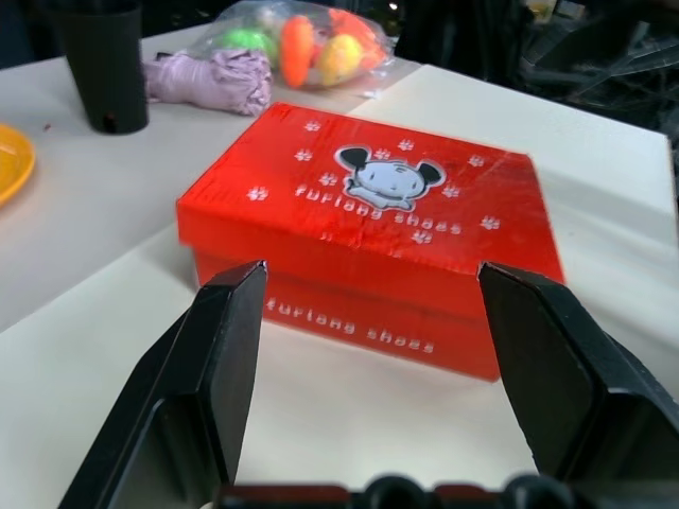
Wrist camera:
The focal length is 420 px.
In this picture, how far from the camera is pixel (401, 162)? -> Around 27.3 cm.
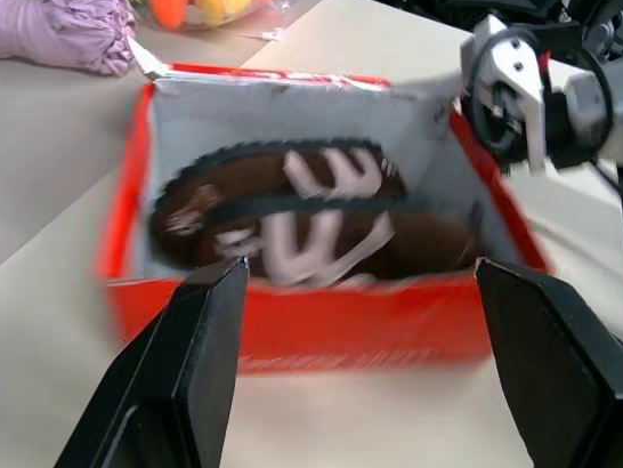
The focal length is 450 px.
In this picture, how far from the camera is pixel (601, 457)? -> Around 6.1 cm.
